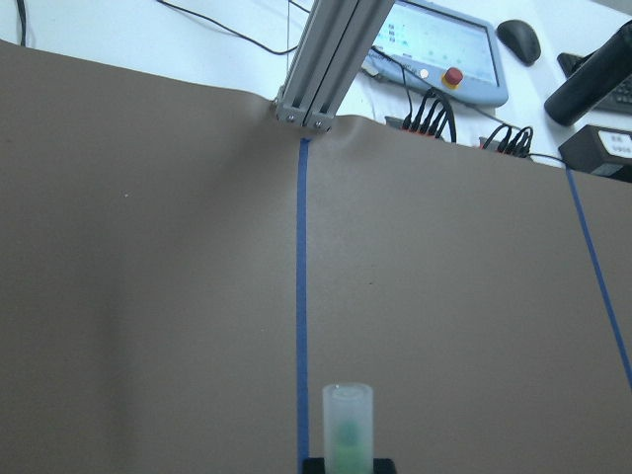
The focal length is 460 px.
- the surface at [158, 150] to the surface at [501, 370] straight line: 41 centimetres
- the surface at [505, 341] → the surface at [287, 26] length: 60 centimetres
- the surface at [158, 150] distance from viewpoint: 46 centimetres
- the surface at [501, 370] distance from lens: 47 centimetres
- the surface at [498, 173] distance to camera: 61 centimetres
